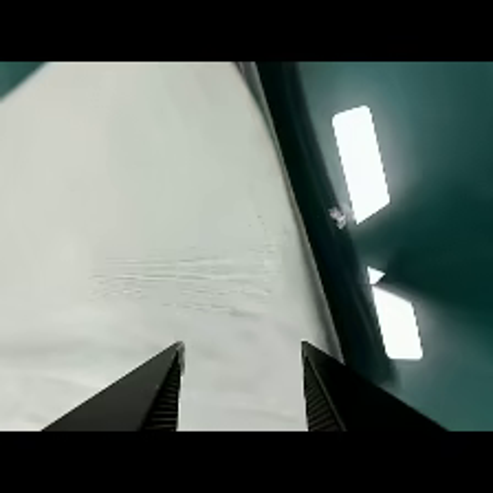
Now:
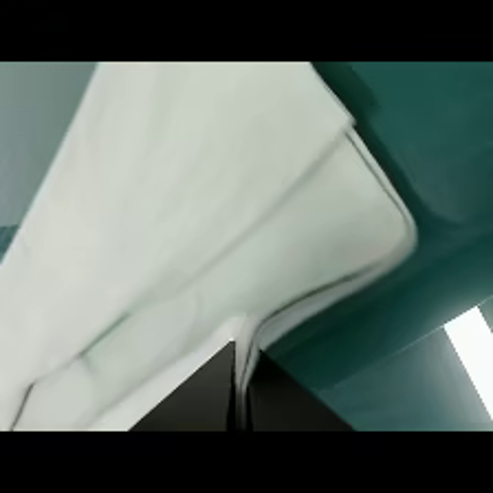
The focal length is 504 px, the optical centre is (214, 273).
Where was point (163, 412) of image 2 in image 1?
on the gripper
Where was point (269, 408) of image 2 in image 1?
on the gripper
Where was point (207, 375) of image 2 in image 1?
on the gripper
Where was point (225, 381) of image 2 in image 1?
on the gripper
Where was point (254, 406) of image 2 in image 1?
on the gripper
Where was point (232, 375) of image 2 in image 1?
on the gripper
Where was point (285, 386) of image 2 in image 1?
on the gripper
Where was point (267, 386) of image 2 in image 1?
on the gripper
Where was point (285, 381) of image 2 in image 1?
on the gripper
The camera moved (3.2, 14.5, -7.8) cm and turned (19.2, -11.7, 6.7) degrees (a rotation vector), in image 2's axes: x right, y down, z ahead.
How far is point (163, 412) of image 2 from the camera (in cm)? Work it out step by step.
Same point in image 1: it moves with the camera, so can't triangulate
Depth by eye ≈ 11.6 cm
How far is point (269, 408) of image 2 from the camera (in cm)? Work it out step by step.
Same point in image 1: it moves with the camera, so can't triangulate
Depth by eye ≈ 11.6 cm
